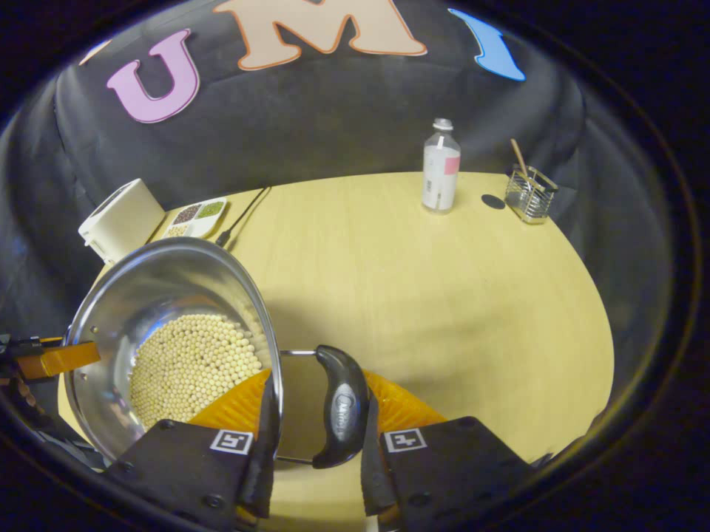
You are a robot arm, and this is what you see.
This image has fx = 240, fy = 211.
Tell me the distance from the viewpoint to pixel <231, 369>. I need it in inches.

6.7

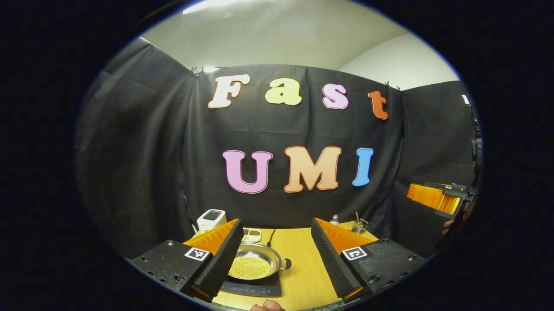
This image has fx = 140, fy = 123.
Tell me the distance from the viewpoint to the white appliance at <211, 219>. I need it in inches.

24.4

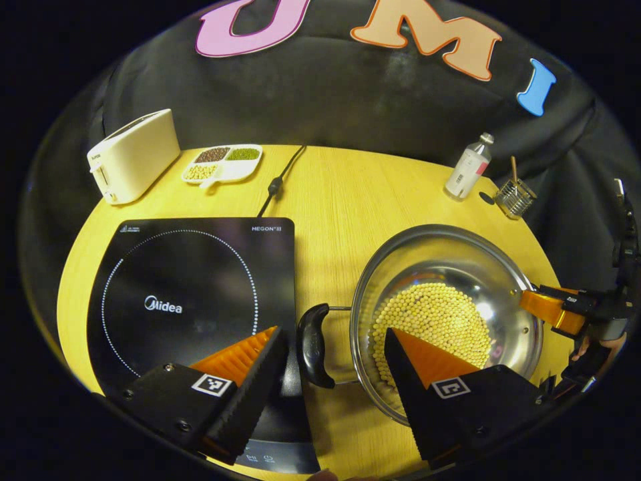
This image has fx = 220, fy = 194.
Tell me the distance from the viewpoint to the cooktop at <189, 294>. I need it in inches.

6.2

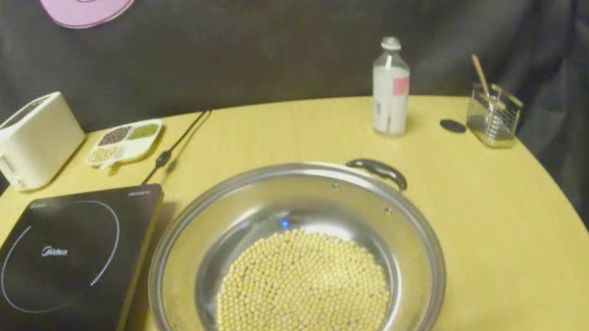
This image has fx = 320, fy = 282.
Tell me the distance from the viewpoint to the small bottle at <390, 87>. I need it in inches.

19.3

